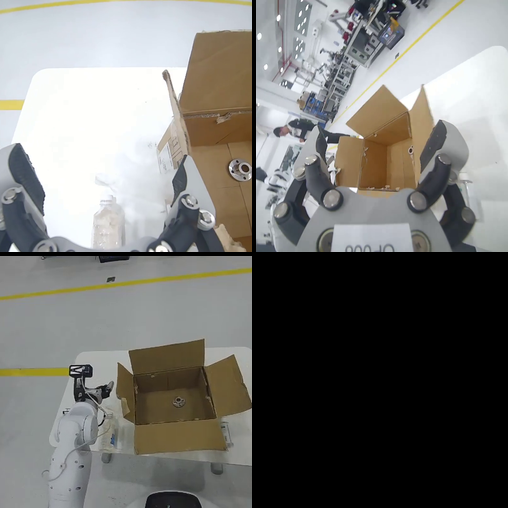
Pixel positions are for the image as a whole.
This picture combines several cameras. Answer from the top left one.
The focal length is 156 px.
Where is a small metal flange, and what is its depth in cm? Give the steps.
Position in the image: (241, 169)
Endpoints: (229, 164), (251, 177)
Size in the image = √((251 − 229)² + (177 − 164)²) = 26 px
Actual size ≈ 5.9 cm
Distance from the camera = focal length × actual size / size in the image = 156 × 5.9 / 26 = 35.4 cm
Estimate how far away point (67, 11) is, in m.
1.668
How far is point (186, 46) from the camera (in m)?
1.374
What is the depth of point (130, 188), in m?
0.380
